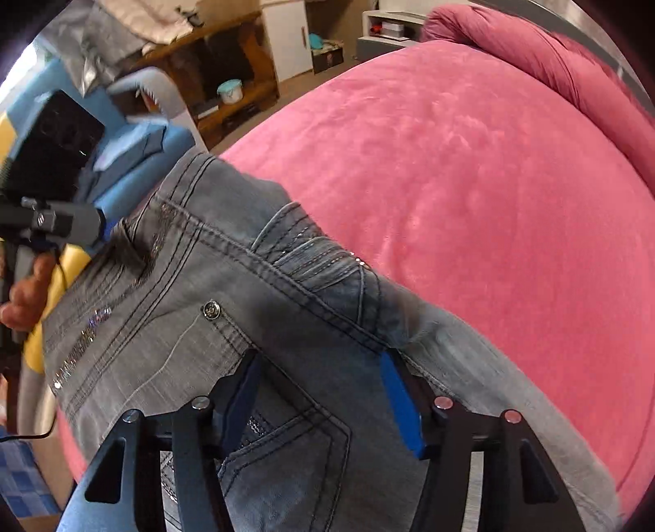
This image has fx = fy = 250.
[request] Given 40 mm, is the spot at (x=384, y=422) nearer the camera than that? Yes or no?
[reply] No
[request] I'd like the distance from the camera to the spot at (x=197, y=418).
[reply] Somewhere near 64 mm.
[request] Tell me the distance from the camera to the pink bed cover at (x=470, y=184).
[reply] About 162 mm.
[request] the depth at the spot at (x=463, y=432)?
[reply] About 55 mm from the camera.
